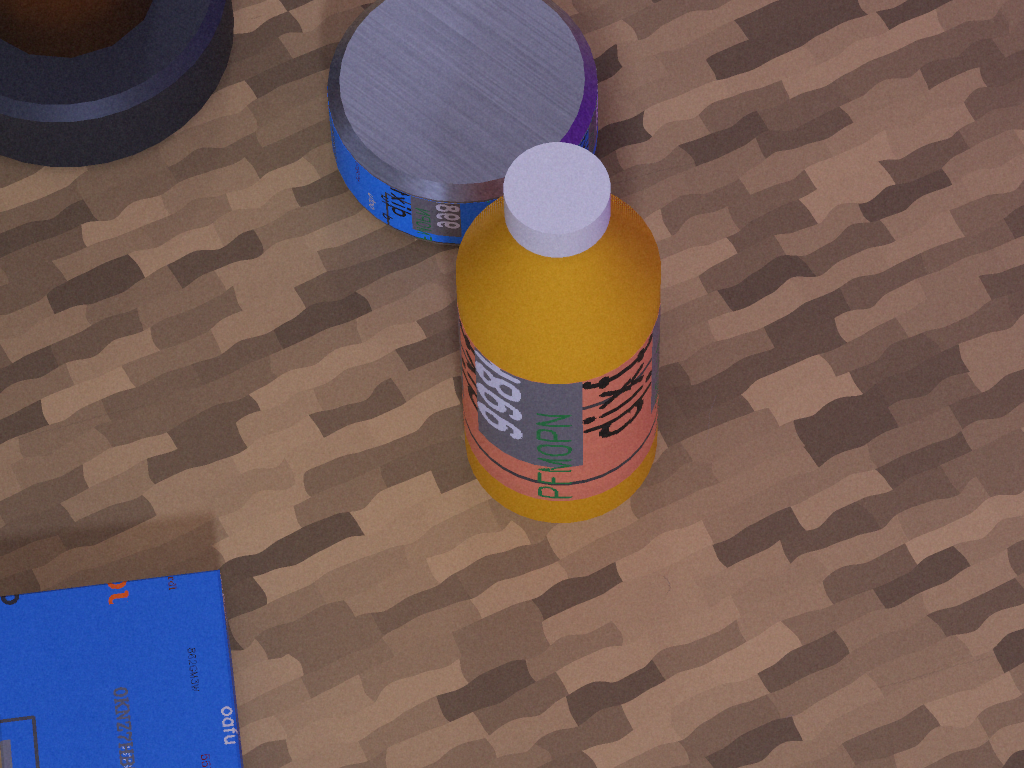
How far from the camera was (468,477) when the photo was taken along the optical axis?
1391 mm

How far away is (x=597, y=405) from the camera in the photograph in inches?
51.99

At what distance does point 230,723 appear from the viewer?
132.1 centimetres

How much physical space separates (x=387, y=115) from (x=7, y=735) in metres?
0.234

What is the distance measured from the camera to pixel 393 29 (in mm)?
1428

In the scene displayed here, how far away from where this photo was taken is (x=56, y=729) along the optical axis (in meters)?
1.321

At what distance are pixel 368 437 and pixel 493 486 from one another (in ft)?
0.149

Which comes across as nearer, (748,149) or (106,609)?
(106,609)

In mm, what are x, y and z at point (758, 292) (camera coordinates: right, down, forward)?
(77, -29, 1420)

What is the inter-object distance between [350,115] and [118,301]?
0.094 meters

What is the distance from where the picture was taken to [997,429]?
1.396 meters

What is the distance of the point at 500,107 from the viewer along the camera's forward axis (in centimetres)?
141.3

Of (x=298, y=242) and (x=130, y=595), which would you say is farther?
(x=298, y=242)

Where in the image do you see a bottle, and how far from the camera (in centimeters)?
[559,340], 128.8 centimeters

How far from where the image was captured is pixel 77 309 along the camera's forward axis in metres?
1.422

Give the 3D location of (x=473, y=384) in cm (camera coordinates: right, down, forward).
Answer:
(-1.1, 0.0, 133.5)

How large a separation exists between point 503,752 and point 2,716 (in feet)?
0.488
